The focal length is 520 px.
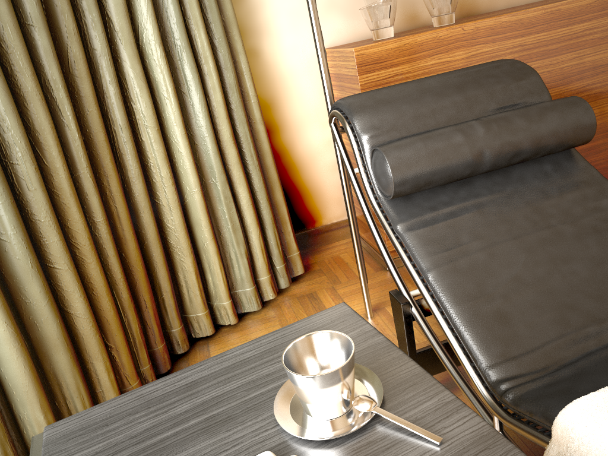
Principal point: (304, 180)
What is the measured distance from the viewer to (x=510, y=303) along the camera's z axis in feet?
3.54

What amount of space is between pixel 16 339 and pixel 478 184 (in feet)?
3.79

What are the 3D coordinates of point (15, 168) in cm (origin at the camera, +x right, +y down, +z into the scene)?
(-69, -3, 126)

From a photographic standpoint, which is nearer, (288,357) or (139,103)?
(288,357)

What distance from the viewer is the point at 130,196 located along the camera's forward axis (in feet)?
5.44

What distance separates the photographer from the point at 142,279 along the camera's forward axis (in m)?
1.65

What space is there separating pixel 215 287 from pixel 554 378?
1.24 metres

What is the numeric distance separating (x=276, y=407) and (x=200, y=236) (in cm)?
119

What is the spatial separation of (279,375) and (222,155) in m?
1.22

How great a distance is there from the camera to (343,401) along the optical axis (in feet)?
2.20

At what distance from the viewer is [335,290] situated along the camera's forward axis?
2.07m

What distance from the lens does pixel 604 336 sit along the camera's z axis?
1022 mm

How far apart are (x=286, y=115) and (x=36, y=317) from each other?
4.44ft

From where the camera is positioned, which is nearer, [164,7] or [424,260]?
[424,260]

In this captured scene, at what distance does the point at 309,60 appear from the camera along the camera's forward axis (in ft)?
7.54

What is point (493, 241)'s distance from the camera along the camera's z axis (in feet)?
3.90

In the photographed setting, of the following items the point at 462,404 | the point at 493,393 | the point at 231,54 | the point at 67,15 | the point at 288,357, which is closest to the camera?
the point at 462,404

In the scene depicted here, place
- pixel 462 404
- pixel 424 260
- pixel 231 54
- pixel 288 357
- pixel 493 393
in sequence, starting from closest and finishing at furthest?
pixel 462 404 < pixel 288 357 < pixel 493 393 < pixel 424 260 < pixel 231 54

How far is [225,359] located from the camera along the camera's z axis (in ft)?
2.80

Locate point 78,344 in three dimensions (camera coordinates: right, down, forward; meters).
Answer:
(-0.60, 0.43, 1.39)

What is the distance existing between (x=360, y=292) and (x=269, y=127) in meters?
0.82

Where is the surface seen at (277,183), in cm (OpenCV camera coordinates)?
(-11, 1, 212)

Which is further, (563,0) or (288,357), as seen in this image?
(563,0)
